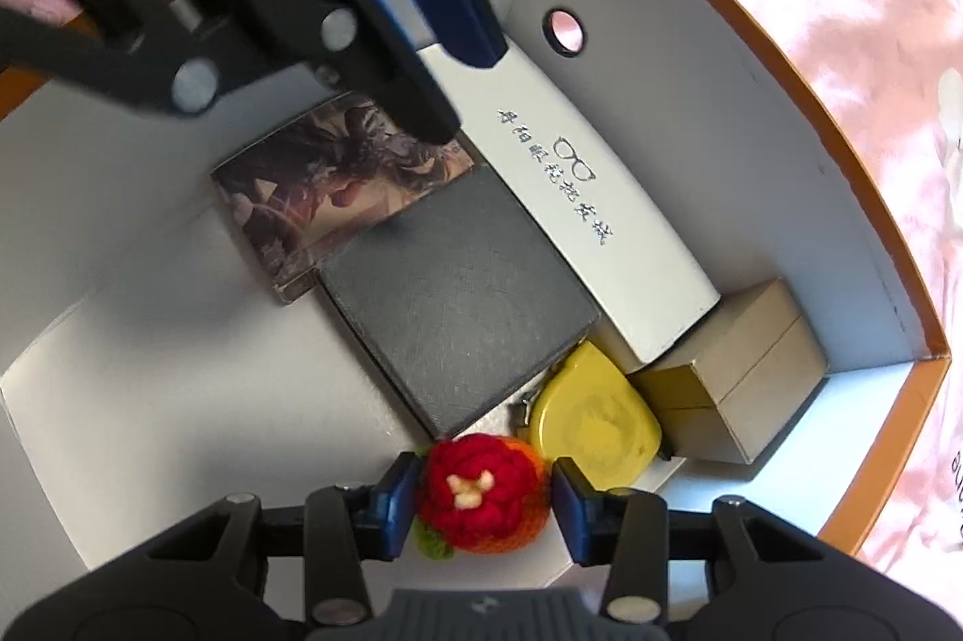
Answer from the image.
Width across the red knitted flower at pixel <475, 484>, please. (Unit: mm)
29 mm.
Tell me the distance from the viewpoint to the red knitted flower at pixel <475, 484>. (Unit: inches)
5.2 in.
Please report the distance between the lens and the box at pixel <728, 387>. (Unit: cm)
16.3 cm.
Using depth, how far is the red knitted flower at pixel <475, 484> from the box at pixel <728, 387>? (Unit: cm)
9.5 cm.
